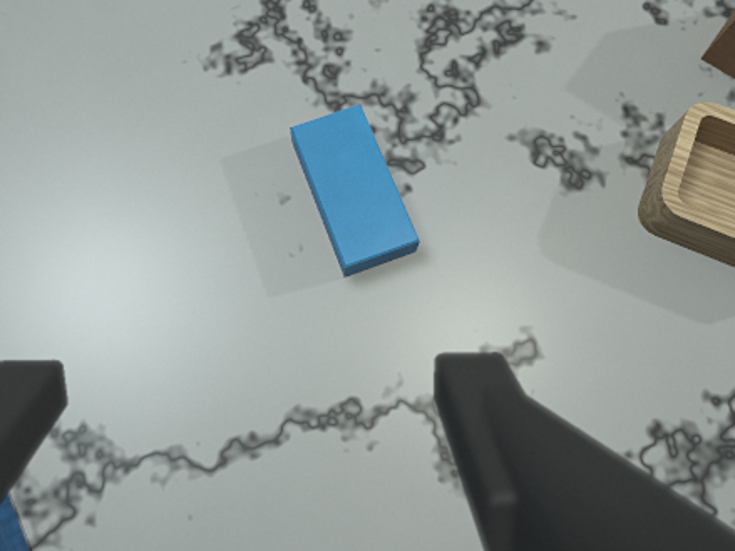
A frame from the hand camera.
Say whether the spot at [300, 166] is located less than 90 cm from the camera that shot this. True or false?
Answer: True.
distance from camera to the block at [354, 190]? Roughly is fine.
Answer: About 33 cm.
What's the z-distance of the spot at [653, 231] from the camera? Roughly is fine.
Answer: About 35 cm.
